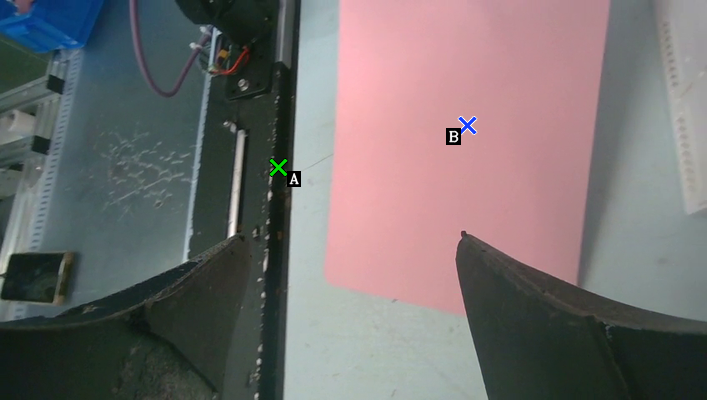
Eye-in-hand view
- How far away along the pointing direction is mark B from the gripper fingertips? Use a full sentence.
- Measured along the approach axis, the fingertips are short of mark B by 5.8 inches.
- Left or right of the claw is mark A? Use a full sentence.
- To line up with mark A, the gripper must shift left.
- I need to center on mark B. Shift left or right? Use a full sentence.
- Measured against the claw, mark B lies right.
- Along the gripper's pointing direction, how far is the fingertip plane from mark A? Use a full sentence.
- The approach depth from the fingertips to mark A is about 8.6 inches.
